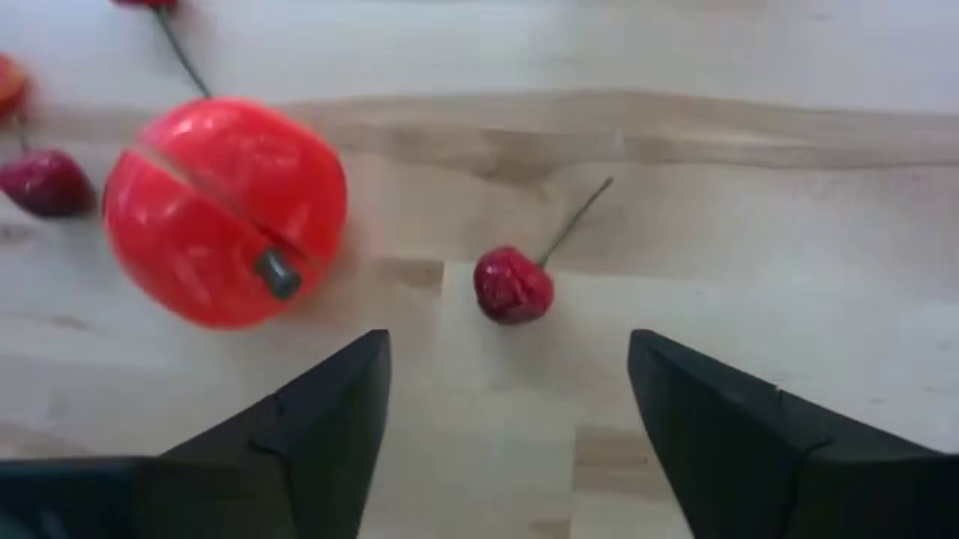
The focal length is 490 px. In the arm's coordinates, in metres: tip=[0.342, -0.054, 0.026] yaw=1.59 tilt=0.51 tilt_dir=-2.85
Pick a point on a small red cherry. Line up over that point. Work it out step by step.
Small red cherry: at (513, 285)
Going straight down, the gripper lands at: (531, 344)
Offset right in the picture ≈ -0.005 m
Offset up in the picture ≈ 0.016 m
Picture right, in the arm's axes = (cos(yaw), sin(yaw)) = (cos(1.59), sin(1.59)) = (-0.019, 1.000)
Picture up, in the arm's axes = (-sin(yaw), cos(yaw)) = (-1.000, -0.019)
Move = offset right · picture right + offset up · picture up = -0.005 · (-0.019, 1.000) + 0.016 · (-1.000, -0.019) = (-0.016, -0.005) m
New position = tip + move = (0.342, -0.054) + (-0.016, -0.005) = (0.326, -0.059) m
Length of the move = √((-0.016)² + (-0.005)²) = 0.017 m
Lined up to begin with (within 0.02 m)? 0.017 < 0.02, so yes
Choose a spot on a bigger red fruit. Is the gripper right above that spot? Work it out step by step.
Bigger red fruit: at (225, 210)
Going straight down, the gripper lands at: (531, 344)
Offset right in the picture ≈ -0.068 m
Offset up in the picture ≈ 0.031 m
Picture right, in the arm's axes = (cos(yaw), sin(yaw)) = (cos(1.59), sin(1.59)) = (-0.019, 1.000)
Picture up, in the arm's axes = (-sin(yaw), cos(yaw)) = (-1.000, -0.019)
Move = offset right · picture right + offset up · picture up = -0.068 · (-0.019, 1.000) + 0.031 · (-1.000, -0.019) = (-0.030, -0.069) m
New position = tip + move = (0.342, -0.054) + (-0.030, -0.069) = (0.312, -0.123) m
Length of the move = √((-0.030)² + (-0.069)²) = 0.075 m
Lined up (within 0.02 m)? 0.075 ≥ 0.02, so no
